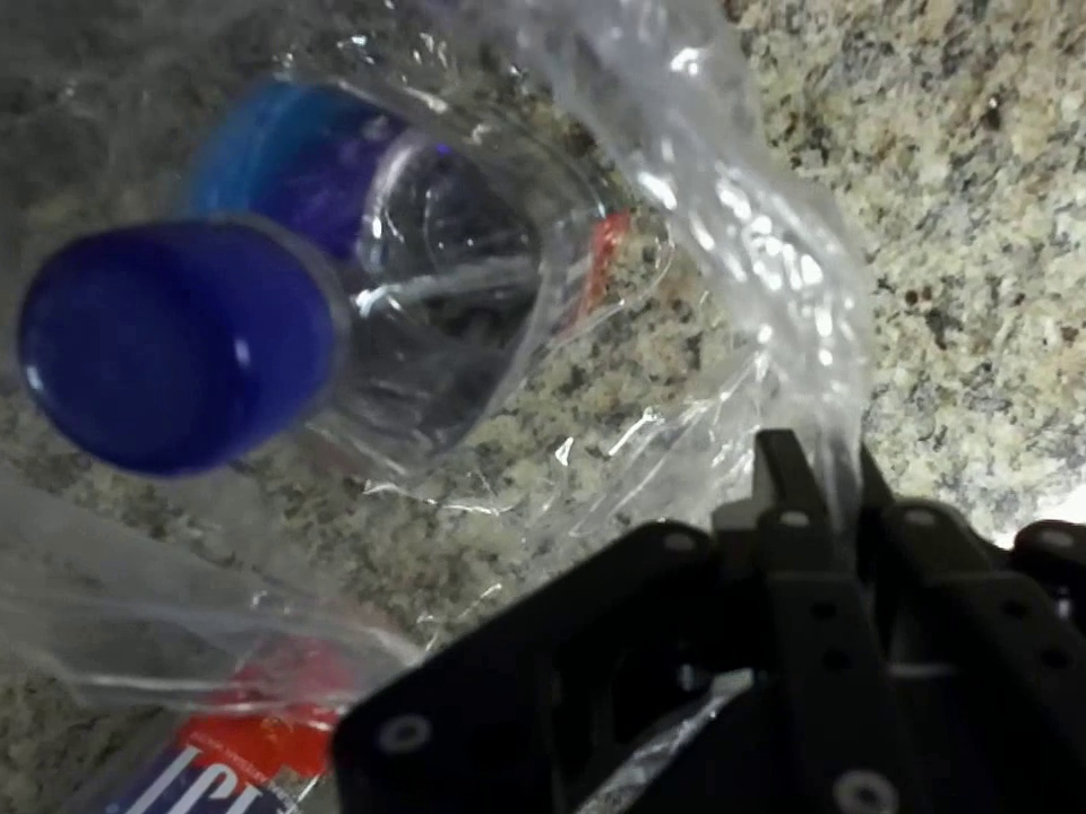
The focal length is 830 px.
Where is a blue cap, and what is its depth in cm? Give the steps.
Position in the image: (175, 323)
Opposite edges: (159, 224), (198, 471)
Size in pixels = sqrt((198 - 159)^2 + (471 - 224)^2) = 250 px
Physical size: about 3.0 cm
Distance from the camera = focal length * physical size / size in pixels = 830 * 3.0 / 250 = 10.0 cm
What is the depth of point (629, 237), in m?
0.27
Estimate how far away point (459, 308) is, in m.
0.15
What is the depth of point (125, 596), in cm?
30.9
